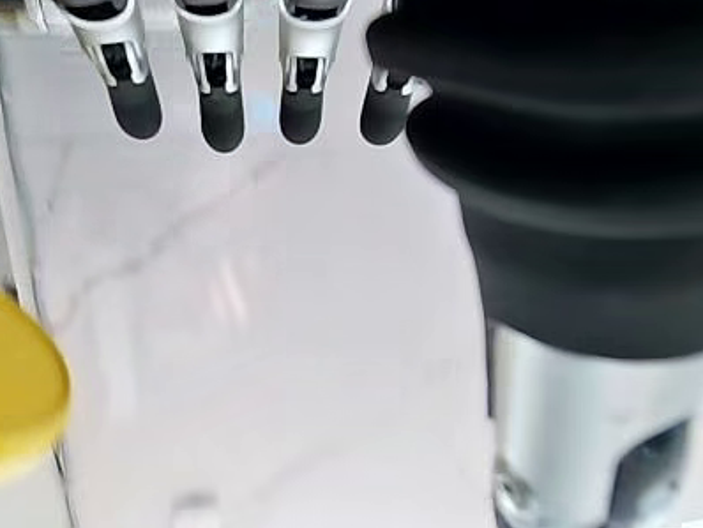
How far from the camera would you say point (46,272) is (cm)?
roughly 60.4 centimetres
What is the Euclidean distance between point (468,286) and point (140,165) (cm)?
roughly 48.2 centimetres
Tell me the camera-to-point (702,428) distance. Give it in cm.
roughly 107.1 centimetres
